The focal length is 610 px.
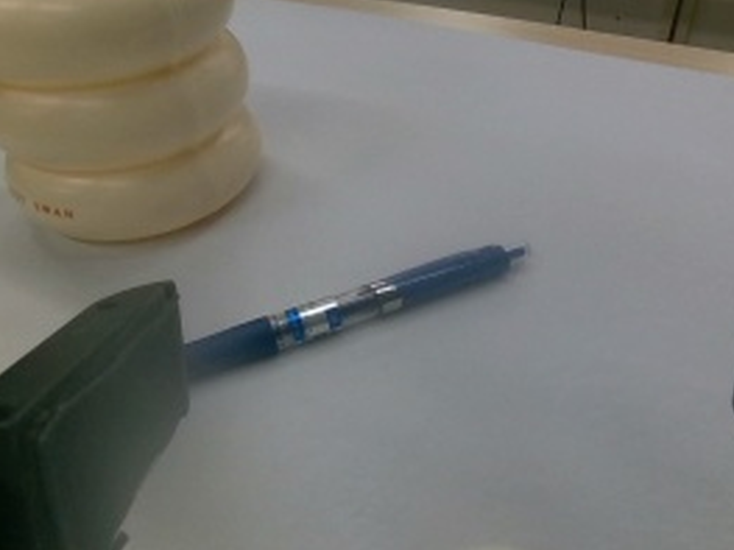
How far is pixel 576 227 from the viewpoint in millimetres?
238

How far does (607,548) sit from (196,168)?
18.7cm

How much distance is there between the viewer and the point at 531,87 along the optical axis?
0.34 meters

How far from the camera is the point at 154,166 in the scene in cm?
22.7

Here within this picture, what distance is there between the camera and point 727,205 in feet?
0.80

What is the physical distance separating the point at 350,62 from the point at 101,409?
0.34 m

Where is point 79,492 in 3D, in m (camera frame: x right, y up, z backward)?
(-0.029, -0.022, -0.064)

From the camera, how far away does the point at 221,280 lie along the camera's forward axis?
0.23m

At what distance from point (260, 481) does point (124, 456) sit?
3.75 inches

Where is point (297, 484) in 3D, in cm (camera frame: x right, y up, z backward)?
(-1.8, -5.5, -16.1)

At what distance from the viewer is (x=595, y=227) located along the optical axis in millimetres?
237

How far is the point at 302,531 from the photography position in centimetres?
15.1

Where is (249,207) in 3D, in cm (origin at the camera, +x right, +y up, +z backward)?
(-4.9, 2.9, -26.1)

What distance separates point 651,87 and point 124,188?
0.28m

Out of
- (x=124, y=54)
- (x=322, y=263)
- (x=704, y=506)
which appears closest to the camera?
(x=704, y=506)

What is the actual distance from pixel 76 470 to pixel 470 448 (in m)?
0.12

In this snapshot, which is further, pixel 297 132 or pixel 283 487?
pixel 297 132

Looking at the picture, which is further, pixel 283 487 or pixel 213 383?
pixel 213 383

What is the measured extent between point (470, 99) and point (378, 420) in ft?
0.71

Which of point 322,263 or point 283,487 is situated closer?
point 283,487

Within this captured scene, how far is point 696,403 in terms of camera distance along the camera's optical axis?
171mm

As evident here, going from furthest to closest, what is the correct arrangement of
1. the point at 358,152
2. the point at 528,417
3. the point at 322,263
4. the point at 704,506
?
the point at 358,152
the point at 322,263
the point at 528,417
the point at 704,506

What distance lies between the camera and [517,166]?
0.28 meters
